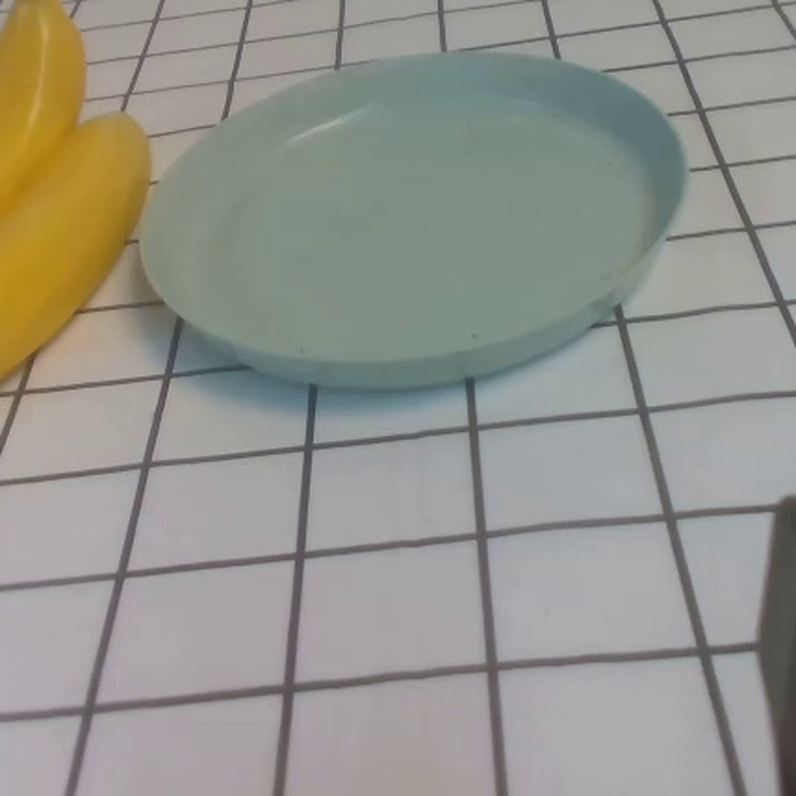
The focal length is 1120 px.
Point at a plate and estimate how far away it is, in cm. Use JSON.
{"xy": [407, 221], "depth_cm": 40.2}
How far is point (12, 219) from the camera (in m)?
0.378
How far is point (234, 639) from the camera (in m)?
0.278
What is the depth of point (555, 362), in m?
0.340
